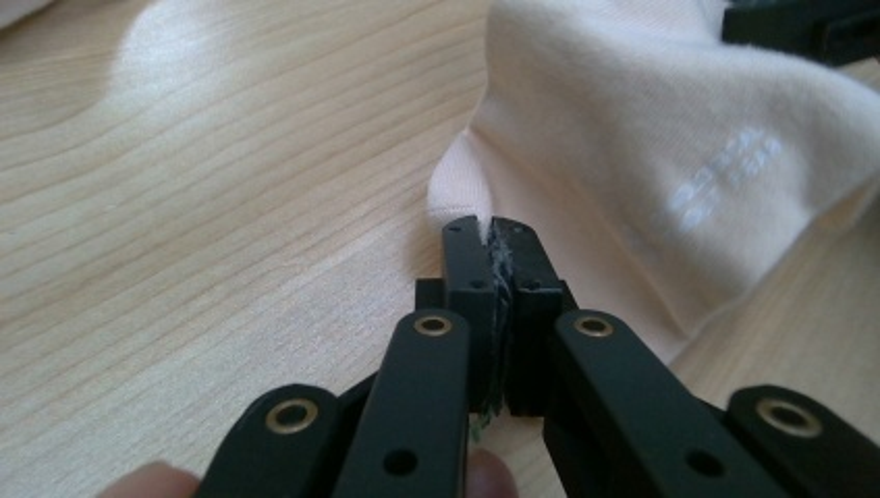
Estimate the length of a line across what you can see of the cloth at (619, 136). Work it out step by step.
Real span ≈ 8.3 cm
Opposite edges: (487, 57), (793, 240)
Apparent span = √((793 − 487)² + (240 − 57)²) = 357 px
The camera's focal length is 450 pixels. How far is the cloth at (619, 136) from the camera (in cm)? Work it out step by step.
Depth = focal length × real span ÷ apparent span = 450 × 8.3 ÷ 357 = 10.5 cm
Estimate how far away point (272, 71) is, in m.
0.144
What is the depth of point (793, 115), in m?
0.087
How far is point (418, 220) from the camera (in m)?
0.126
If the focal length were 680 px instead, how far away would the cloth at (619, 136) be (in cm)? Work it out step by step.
Depth = focal length × real span ÷ apparent span = 680 × 8.3 ÷ 357 = 15.8 cm
